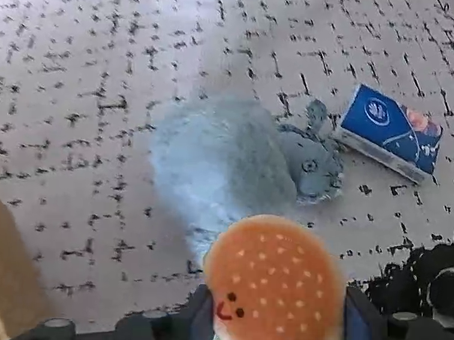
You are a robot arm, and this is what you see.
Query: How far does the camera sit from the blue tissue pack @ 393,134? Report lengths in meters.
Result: 0.295 meters
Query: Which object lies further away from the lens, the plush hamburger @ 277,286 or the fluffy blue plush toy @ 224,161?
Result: The fluffy blue plush toy
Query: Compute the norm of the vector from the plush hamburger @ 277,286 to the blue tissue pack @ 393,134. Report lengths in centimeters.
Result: 18.7 centimeters
